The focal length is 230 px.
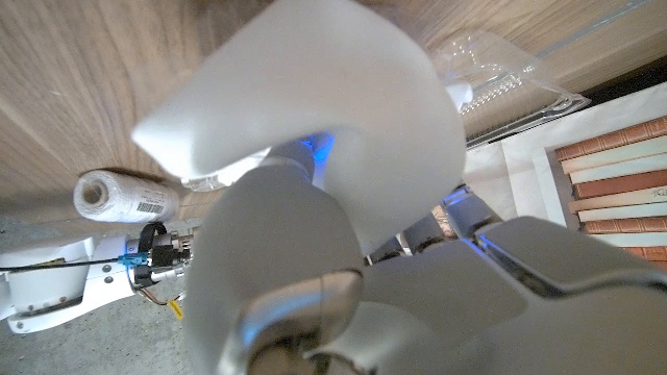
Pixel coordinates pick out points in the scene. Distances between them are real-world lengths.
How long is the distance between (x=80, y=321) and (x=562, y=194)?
3.331 ft

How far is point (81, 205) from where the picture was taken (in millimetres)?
230

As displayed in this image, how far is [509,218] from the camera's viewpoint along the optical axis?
41.8 centimetres

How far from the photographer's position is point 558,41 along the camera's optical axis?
0.19 meters

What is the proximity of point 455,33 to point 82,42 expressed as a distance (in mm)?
205

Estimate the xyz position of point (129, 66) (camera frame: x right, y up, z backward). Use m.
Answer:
(-0.109, 0.065, -0.123)

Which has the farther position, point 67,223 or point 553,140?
point 67,223

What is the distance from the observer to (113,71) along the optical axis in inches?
4.89

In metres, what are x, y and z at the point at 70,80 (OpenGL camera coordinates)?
(-0.142, 0.059, -0.124)

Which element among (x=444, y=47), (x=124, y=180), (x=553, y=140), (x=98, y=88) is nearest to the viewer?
(x=98, y=88)

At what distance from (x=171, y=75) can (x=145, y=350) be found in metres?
0.75

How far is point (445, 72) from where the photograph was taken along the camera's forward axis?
19.6cm

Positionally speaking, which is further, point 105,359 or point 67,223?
point 105,359

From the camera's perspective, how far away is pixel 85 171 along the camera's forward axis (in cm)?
23.7

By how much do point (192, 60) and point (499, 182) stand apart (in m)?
0.48

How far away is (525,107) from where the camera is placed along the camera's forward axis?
34.9 centimetres

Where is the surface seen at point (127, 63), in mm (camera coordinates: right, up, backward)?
(-108, 66, -121)

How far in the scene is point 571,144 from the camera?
343 mm

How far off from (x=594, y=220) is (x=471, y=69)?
319 millimetres

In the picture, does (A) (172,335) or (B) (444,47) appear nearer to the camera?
(B) (444,47)

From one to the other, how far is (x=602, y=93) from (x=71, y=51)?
21.10 inches

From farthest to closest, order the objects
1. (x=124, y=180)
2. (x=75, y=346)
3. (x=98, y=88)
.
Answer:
1. (x=75, y=346)
2. (x=124, y=180)
3. (x=98, y=88)

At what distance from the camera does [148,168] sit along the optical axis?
26.4 centimetres
